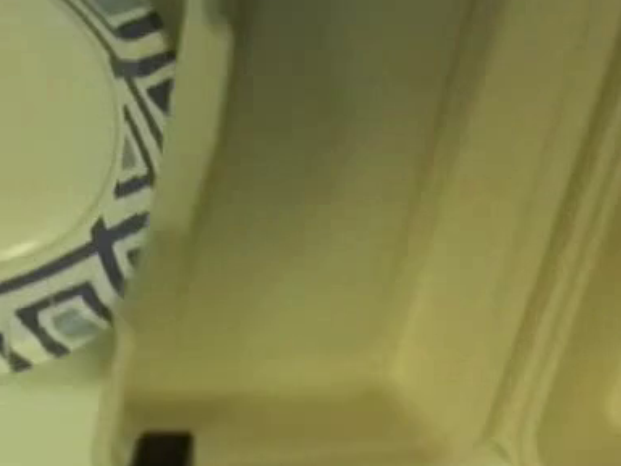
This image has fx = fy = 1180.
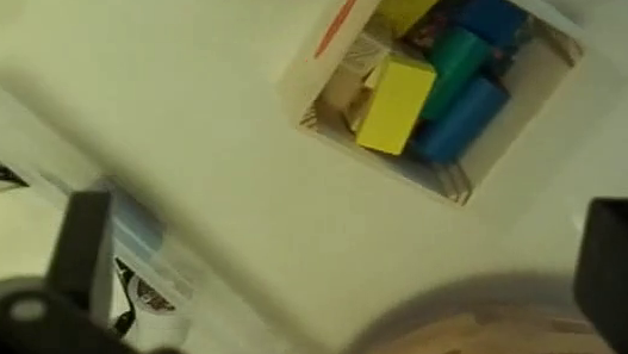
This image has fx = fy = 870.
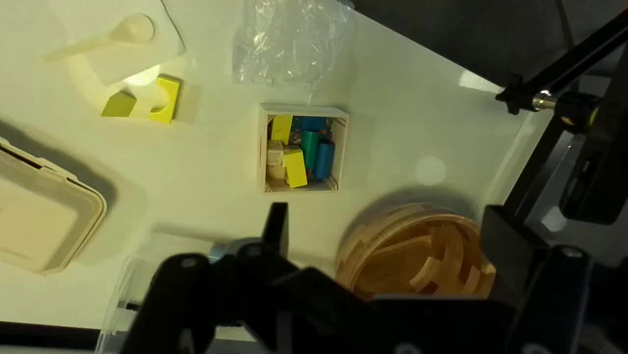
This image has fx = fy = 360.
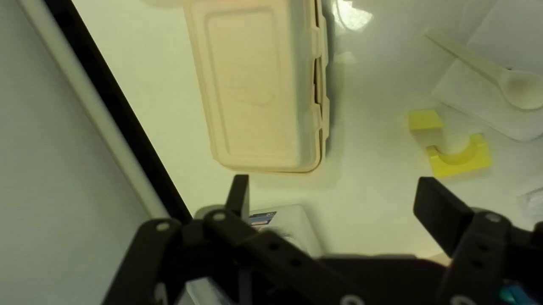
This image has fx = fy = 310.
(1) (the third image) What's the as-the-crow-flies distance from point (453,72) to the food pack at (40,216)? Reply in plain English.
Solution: The distance of point (453,72) from the food pack at (40,216) is about 688 millimetres.
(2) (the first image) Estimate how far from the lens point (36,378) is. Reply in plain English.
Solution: The distance between the camera and point (36,378) comes out to 401 millimetres.
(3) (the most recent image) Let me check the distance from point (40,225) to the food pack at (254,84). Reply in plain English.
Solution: From point (40,225) to the food pack at (254,84) it is 338 millimetres.
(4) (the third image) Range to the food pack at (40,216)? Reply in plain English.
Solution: The estimated depth of the food pack at (40,216) from the camera is 466 millimetres.
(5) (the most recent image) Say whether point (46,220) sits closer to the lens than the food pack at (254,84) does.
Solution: Nope
